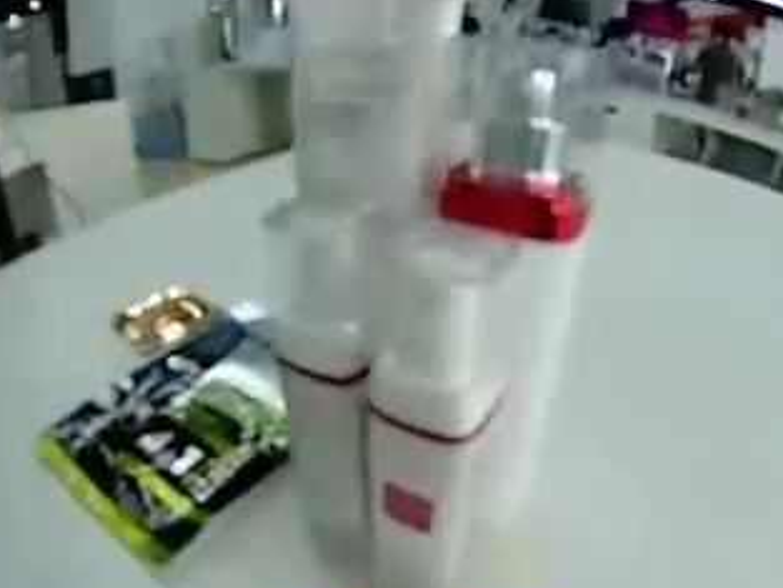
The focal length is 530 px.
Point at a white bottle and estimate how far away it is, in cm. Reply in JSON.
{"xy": [436, 384], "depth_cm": 11.6}
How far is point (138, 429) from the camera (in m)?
0.227
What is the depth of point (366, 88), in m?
0.124
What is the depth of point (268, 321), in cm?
31.1
